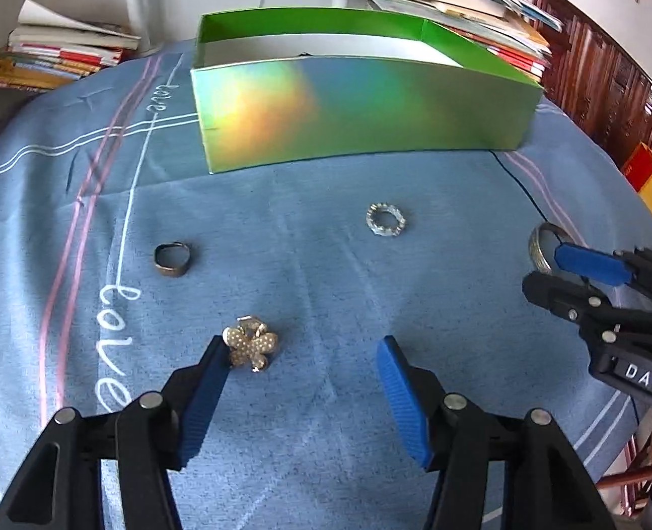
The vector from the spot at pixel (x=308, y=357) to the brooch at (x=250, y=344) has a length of 1.0 in.
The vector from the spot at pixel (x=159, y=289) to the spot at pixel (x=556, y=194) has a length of 12.2 in.
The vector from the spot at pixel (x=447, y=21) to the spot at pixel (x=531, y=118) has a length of 8.3 in.
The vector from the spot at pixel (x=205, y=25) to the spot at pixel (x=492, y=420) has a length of 14.7 in.
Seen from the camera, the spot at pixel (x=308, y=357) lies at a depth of 5.0 in.
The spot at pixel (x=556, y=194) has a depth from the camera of 8.5 in.
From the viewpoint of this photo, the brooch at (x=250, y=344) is 4.7 in away.
